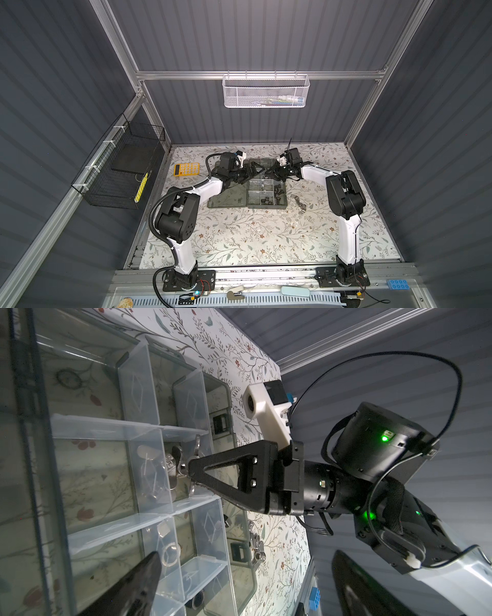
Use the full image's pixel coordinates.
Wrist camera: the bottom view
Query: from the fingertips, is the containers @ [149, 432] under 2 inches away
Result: no
